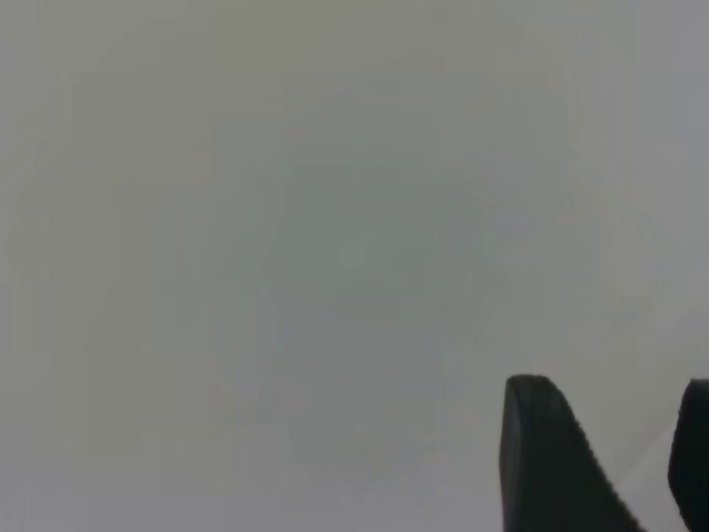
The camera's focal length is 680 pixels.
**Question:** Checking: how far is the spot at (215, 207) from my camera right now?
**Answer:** Maybe 375 mm.

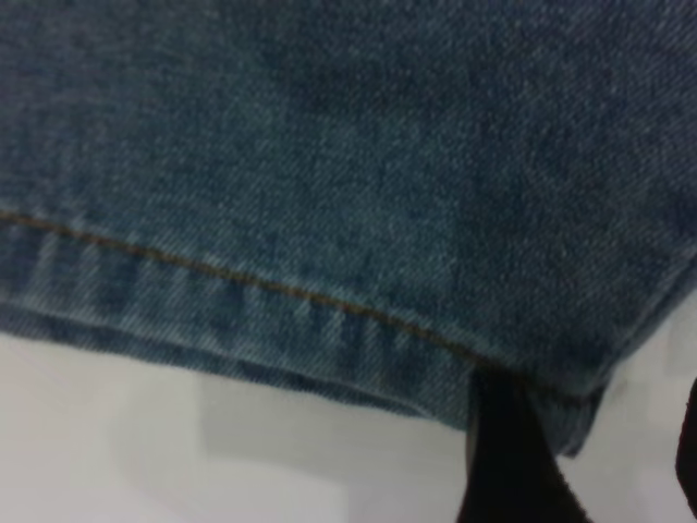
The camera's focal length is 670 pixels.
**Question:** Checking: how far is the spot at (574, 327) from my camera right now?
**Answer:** Maybe 121 mm.

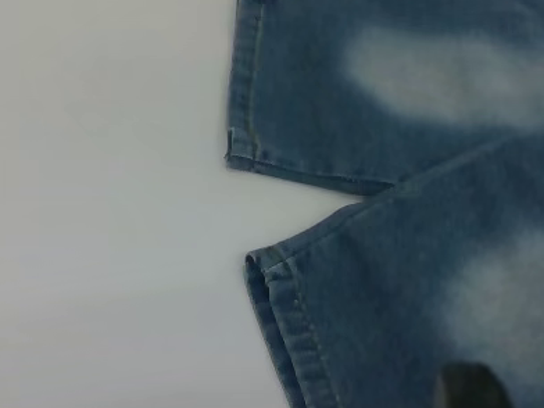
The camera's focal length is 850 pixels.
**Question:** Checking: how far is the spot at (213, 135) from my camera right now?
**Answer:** Maybe 565 mm.

